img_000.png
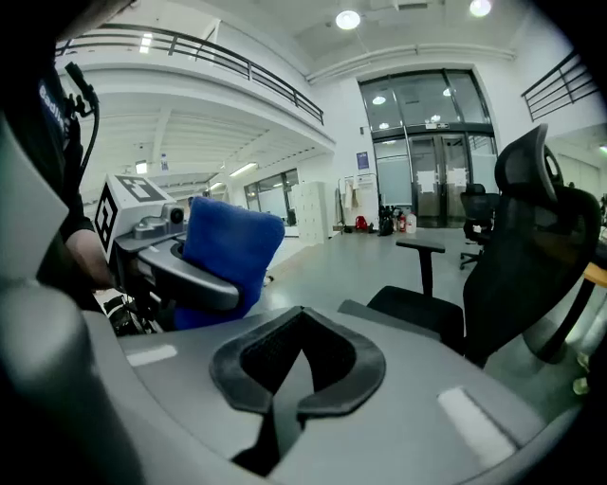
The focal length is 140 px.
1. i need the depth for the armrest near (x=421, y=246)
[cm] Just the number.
56
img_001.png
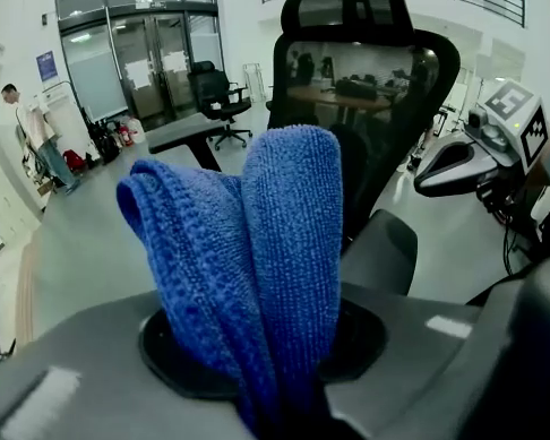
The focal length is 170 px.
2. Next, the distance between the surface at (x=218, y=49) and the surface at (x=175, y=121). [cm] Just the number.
221
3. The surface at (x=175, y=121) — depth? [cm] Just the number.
307
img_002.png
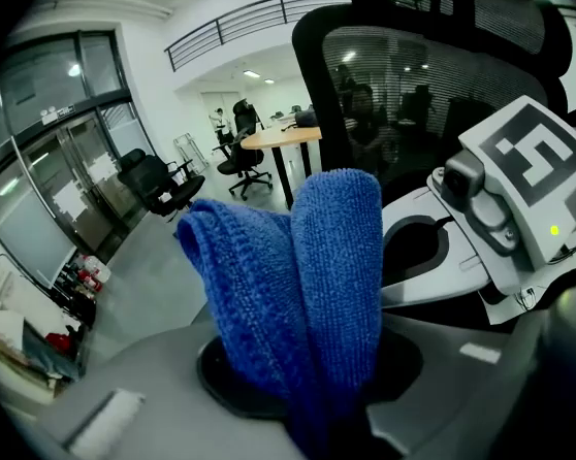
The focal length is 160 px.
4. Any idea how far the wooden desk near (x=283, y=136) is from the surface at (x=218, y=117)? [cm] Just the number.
557
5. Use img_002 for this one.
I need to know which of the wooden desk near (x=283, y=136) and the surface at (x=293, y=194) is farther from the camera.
surface at (x=293, y=194)
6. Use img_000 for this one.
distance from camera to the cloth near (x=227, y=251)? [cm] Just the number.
12
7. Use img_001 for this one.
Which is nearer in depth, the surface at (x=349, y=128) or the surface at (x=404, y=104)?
surface at (x=404, y=104)
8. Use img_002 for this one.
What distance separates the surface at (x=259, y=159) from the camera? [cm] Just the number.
199
